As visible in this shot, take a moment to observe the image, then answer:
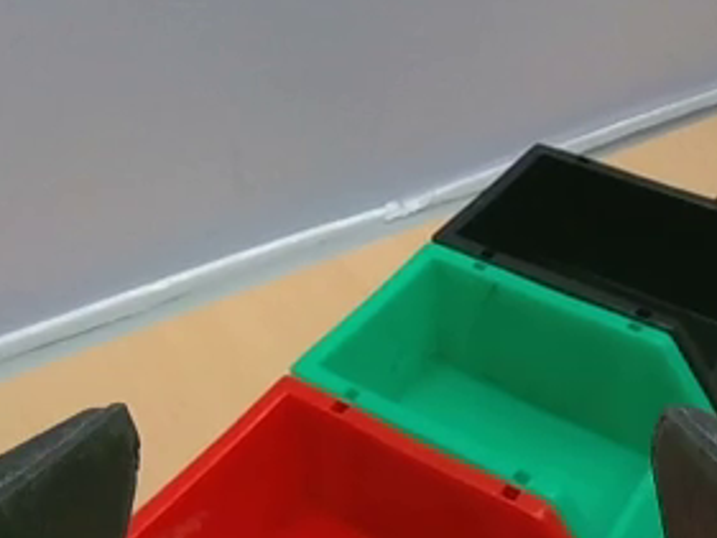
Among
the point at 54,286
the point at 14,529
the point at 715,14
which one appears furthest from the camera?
the point at 715,14

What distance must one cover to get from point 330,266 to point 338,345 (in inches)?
7.12

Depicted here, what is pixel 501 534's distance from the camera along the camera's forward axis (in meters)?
0.414

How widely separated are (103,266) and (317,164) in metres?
0.151

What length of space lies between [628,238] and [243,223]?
24.6cm

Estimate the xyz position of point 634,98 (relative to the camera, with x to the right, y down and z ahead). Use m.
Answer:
(0.217, -0.134, 0.779)

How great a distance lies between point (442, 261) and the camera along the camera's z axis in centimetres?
52.7

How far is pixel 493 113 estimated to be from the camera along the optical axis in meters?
0.716

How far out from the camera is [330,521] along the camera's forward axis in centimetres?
48.7

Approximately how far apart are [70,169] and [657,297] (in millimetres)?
355

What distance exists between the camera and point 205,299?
2.119 ft

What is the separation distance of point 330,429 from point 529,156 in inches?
9.37

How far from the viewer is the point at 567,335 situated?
1.640 feet

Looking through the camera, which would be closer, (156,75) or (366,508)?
(366,508)

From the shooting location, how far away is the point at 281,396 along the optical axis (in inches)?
17.87

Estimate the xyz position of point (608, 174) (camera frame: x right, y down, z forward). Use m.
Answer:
(0.149, -0.056, 0.587)

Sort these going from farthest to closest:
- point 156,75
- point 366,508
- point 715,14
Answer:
point 715,14 → point 156,75 → point 366,508

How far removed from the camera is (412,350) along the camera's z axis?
541mm

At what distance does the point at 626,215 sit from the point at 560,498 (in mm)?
242

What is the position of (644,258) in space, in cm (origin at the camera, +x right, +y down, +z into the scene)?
(17.5, -0.6, 60.0)

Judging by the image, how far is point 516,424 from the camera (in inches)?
20.97

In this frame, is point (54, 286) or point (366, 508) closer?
point (366, 508)

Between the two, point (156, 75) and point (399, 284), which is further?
point (156, 75)
